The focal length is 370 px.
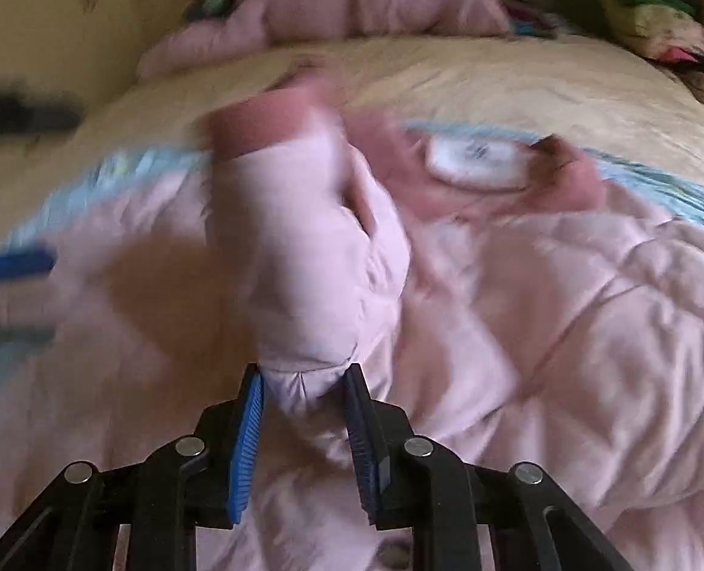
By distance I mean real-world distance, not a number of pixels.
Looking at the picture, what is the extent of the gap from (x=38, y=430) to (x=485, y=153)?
0.408 meters

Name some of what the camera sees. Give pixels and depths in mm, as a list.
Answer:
- pink quilted jacket (579, 322): 177 mm

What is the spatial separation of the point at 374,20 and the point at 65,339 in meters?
1.163

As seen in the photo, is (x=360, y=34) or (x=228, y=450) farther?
(x=360, y=34)

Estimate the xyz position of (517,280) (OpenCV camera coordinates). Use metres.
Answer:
(0.100, -0.003, 0.208)

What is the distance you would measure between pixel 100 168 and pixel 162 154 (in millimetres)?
182

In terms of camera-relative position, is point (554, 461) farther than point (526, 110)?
No

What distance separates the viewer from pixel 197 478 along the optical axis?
0.064 meters

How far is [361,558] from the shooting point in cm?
11.4

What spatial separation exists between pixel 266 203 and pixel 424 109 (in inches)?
18.54

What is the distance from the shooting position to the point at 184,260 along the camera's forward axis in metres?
0.248

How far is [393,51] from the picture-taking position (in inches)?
32.13

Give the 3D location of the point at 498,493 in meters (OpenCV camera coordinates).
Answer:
(0.033, 0.044, 0.066)

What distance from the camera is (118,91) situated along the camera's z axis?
1.830m

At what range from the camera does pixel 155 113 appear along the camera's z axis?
76.5 cm

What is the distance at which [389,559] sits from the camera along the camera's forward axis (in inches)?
4.47

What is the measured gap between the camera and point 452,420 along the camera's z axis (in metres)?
0.143

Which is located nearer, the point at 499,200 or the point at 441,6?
the point at 499,200
